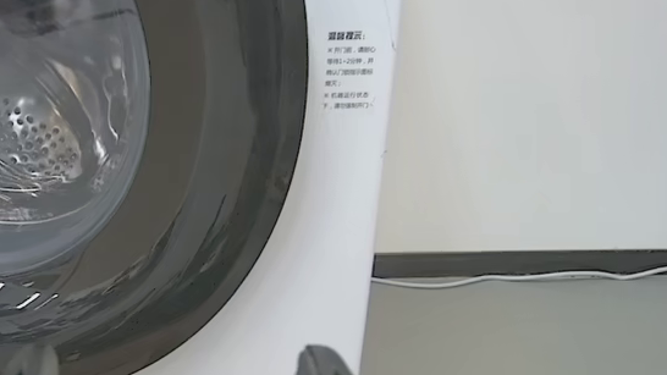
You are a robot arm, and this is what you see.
The estimated depth of point (x=40, y=321) from the camera is 39.6cm.
Of point (x=167, y=29) and point (x=369, y=188), the more distant from the viewpoint is point (x=369, y=188).
From the viewpoint of this photo, point (x=369, y=214) is 43.1cm away.
Point (x=420, y=356) has a depth from the camera of 82.0cm.
The distance between the lens and point (x=606, y=238) is 101.2cm.
